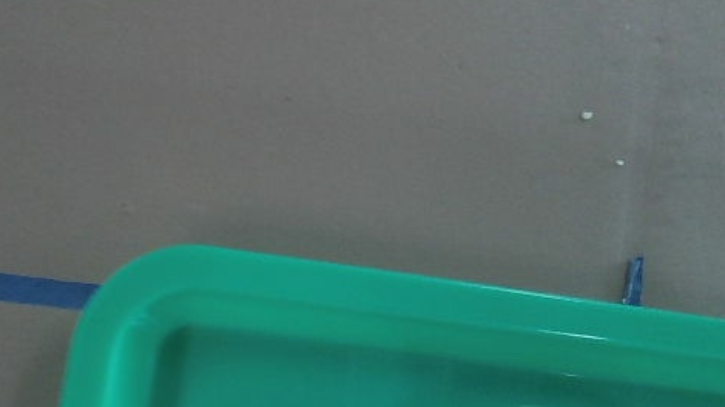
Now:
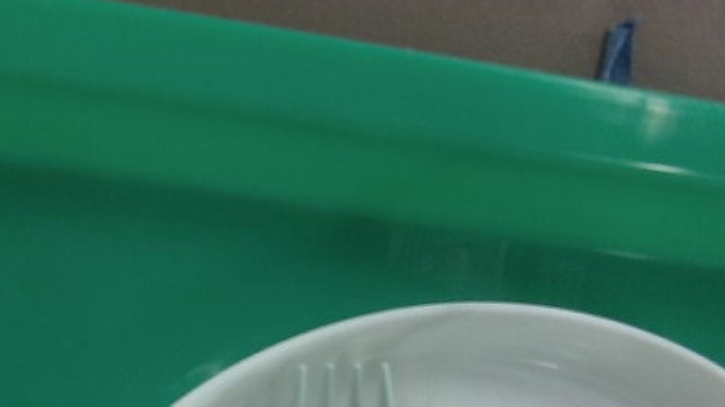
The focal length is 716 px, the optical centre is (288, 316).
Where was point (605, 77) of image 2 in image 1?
[629, 289]
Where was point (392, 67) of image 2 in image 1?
[546, 305]
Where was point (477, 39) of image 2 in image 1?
[562, 268]
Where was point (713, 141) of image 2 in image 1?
[697, 336]
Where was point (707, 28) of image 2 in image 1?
[682, 259]
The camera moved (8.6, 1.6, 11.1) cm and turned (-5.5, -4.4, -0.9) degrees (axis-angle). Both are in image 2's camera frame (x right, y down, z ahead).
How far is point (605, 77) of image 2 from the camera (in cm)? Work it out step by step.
Same point in image 1: (629, 289)
Lens distortion: small
Corrected for the turn = (629, 289) rotated by (5.5, 4.4, 0.9) degrees = (703, 223)
Disparity in y = 223 - 77 = 146 px
Pixels from centre = 223 - 316 = -93 px
Depth = (focal length * move down - pixels from centre * move ahead) / disparity = (716 * 1.6 - (-93) * 11.1) / 146 = (1145.6 - (-1032.3)) / 146 = 2177.9 / 146 = 14.9 cm
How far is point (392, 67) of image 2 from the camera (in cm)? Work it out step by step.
Same point in image 1: (546, 305)
Lens distortion: small
Corrected for the turn = (546, 305) rotated by (5.5, 4.4, 0.9) degrees = (613, 239)
Disparity in x = 613 - 392 = 221 px
Pixels from centre = 613 - 288 = 325 px
Depth = (focal length * move right - pixels from centre * move ahead) / disparity = (716 * 8.6 - 325 * 11.1) / 221 = (6157.6 - 3607.5) / 221 = 2550.1 / 221 = 11.5 cm
